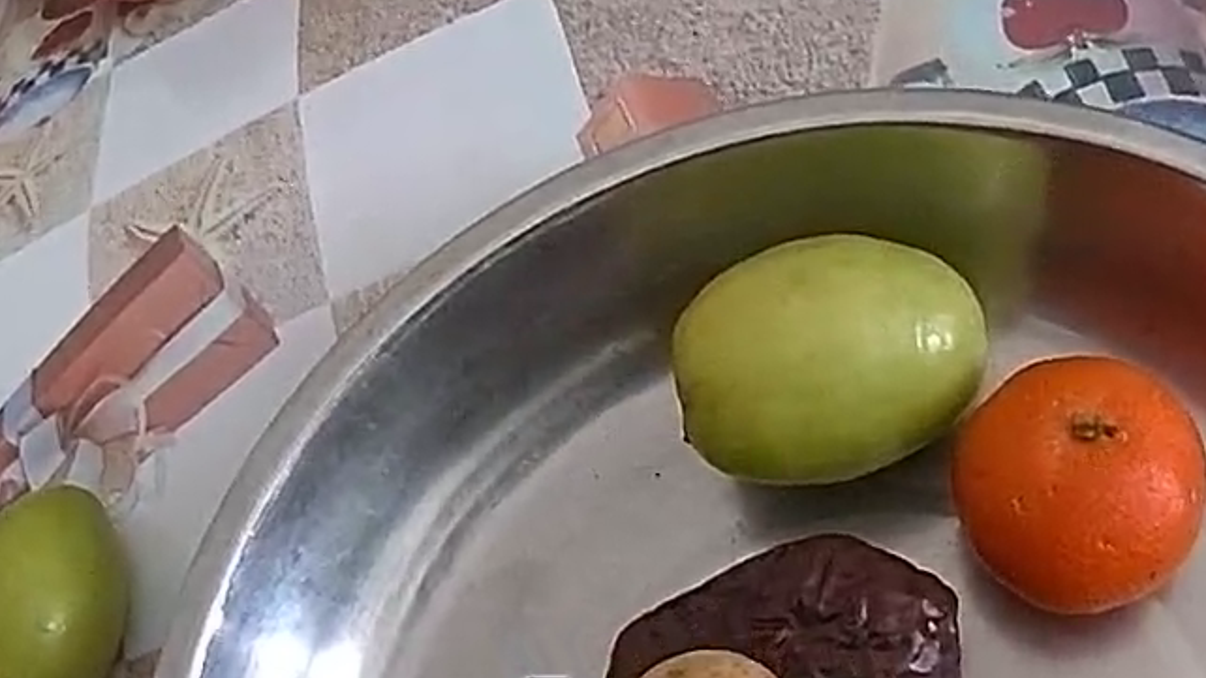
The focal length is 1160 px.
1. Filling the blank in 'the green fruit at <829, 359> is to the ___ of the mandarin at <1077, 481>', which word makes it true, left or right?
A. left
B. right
A
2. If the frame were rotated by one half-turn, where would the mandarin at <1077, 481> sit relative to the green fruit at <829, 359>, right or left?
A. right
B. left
B
